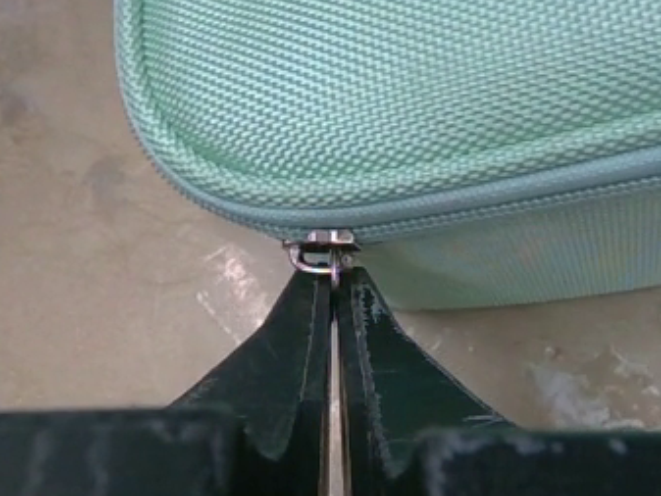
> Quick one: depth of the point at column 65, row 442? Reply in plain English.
The point at column 65, row 442 has a depth from the camera of 1.3 inches.
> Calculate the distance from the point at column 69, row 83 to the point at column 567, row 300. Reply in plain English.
The segment joining the point at column 69, row 83 and the point at column 567, row 300 has a length of 7.4 inches.
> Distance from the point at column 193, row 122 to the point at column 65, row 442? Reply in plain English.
The 3D distance between the point at column 65, row 442 and the point at column 193, row 122 comes to 3.5 inches.
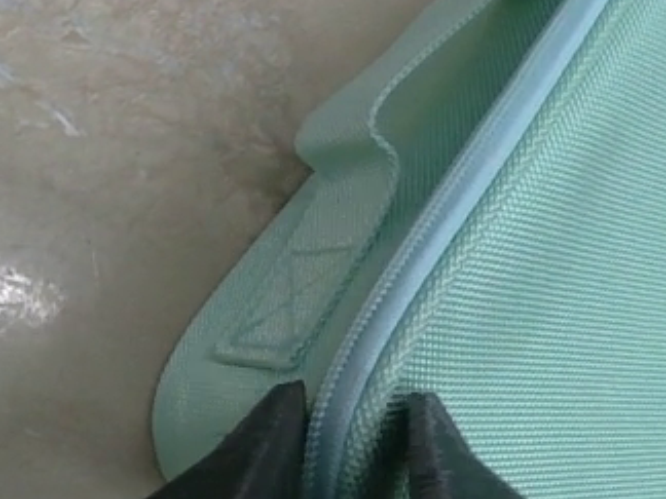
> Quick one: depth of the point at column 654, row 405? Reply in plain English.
The point at column 654, row 405 has a depth from the camera of 7.1 inches.
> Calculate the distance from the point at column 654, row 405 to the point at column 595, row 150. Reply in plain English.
The segment joining the point at column 654, row 405 and the point at column 595, row 150 has a length of 2.4 inches.
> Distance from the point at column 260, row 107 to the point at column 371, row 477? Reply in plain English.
The 3D distance between the point at column 371, row 477 and the point at column 260, row 107 comes to 5.2 inches.
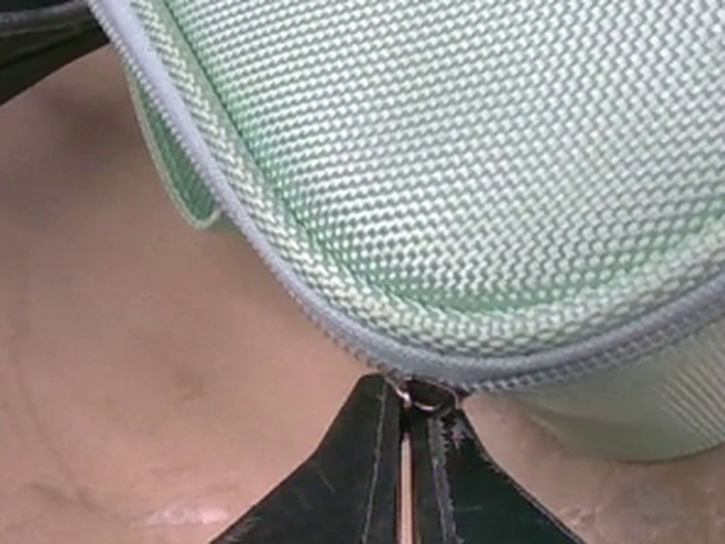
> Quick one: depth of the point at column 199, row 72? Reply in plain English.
The point at column 199, row 72 has a depth from the camera of 5.3 inches.
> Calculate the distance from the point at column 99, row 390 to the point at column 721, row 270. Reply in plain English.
The segment joining the point at column 99, row 390 and the point at column 721, row 270 has a length of 7.3 inches.
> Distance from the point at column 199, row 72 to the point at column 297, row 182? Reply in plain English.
The 3D distance between the point at column 297, row 182 and the point at column 199, row 72 comes to 0.9 inches.
